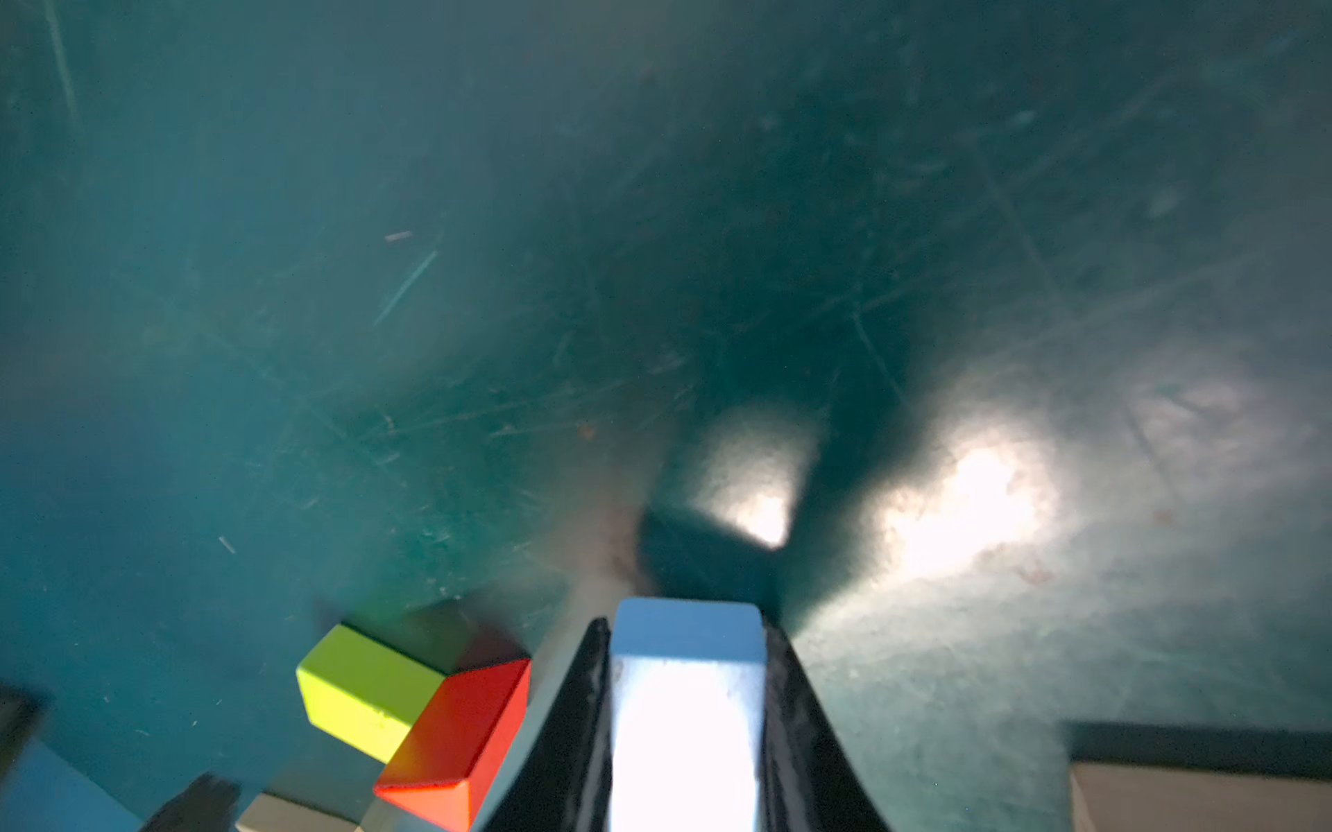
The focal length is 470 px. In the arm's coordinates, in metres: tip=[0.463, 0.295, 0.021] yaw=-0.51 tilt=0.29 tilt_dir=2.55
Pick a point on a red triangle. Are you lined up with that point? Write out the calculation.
Red triangle: at (437, 778)
Going straight down, the gripper lands at: (686, 676)
Gap right in the picture ≈ -0.053 m
Gap up in the picture ≈ -0.032 m
Picture right, in the arm's axes = (cos(yaw), sin(yaw)) = (cos(-0.51), sin(-0.51)) = (0.873, -0.488)
Picture up, in the arm's axes = (-sin(yaw), cos(yaw)) = (0.488, 0.873)
Move = gap right · picture right + gap up · picture up = -0.053 · (0.873, -0.488) + (-0.032) · (0.488, 0.873) = (-0.062, -0.002) m
Goal = tip + move = (0.463, 0.295) + (-0.062, -0.002) = (0.401, 0.293) m
Length of the move = √((-0.062)² + (-0.002)²) = 0.062 m
Lined up (within 0.02 m)? 0.062 ≥ 0.02, so no
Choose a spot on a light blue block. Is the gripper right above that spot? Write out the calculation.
Light blue block: at (687, 648)
Going straight down, the gripper lands at: (686, 676)
Gap right in the picture ≈ 0.002 m
Gap up in the picture ≈ 0.017 m
Picture right, in the arm's axes = (cos(yaw), sin(yaw)) = (cos(-0.51), sin(-0.51)) = (0.873, -0.488)
Picture up, in the arm's axes = (-sin(yaw), cos(yaw)) = (0.488, 0.873)
Move = gap right · picture right + gap up · picture up = 0.002 · (0.873, -0.488) + 0.017 · (0.488, 0.873) = (0.010, 0.014) m
Goal = tip + move = (0.463, 0.295) + (0.010, 0.014) = (0.473, 0.309) m
Length of the move = √(0.010² + 0.014²) = 0.017 m
Lined up (within 0.02 m)? 0.017 < 0.02, so yes
